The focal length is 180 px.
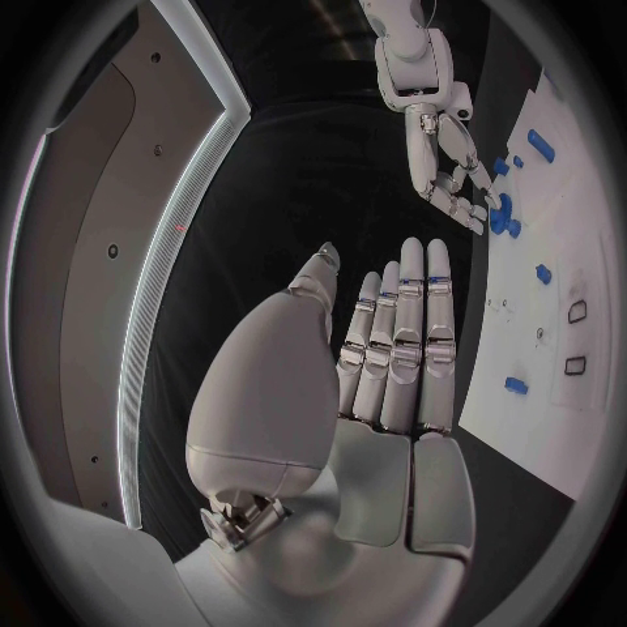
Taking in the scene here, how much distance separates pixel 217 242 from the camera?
2.631 feet

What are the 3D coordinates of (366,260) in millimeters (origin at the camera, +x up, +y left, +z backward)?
(145, -168, -567)

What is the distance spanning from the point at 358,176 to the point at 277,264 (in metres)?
0.45

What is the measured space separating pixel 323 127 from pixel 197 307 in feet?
3.36

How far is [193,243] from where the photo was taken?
88.0cm

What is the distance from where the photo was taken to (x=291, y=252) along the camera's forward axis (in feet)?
2.15

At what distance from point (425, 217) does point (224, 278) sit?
0.87m

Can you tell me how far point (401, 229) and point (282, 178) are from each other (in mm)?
589

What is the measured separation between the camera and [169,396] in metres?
0.70

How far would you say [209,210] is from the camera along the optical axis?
89.8 centimetres

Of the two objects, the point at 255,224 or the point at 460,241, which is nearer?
the point at 460,241

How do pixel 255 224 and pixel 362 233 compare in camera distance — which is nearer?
pixel 362 233

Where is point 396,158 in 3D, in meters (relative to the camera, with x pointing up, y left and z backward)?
(0.546, -0.350, -0.609)

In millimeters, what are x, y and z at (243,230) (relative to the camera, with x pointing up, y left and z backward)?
(318, 342, -758)

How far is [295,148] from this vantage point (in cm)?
79.2

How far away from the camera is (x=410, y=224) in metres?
0.55

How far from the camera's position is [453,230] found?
0.55m

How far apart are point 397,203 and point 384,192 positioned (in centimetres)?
6.4

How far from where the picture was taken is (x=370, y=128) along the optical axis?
69.1 centimetres

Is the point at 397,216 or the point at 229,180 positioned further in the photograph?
the point at 229,180

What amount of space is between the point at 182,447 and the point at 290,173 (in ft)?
3.93
